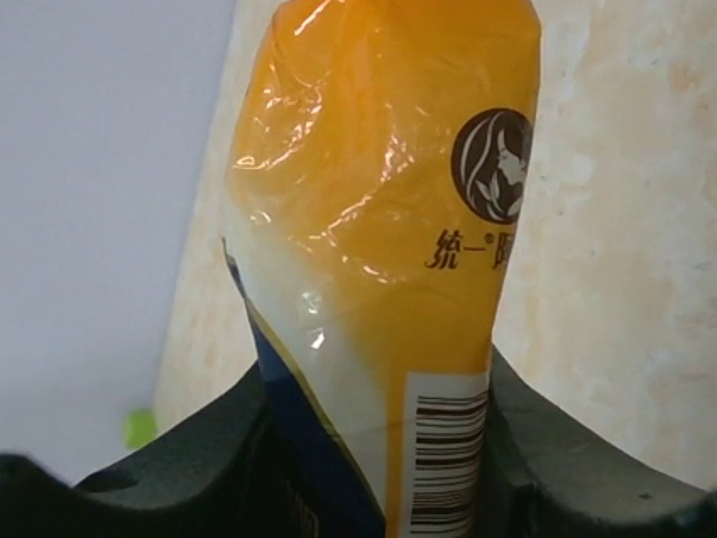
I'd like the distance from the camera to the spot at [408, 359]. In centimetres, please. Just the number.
8.7
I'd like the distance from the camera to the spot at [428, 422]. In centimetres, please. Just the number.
8.9
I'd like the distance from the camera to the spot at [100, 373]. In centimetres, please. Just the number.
70.5
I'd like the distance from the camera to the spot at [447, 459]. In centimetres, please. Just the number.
9.2
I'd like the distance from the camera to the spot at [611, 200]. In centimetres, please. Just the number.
28.9
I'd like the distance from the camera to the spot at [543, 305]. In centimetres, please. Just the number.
31.3
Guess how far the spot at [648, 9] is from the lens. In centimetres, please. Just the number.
28.3
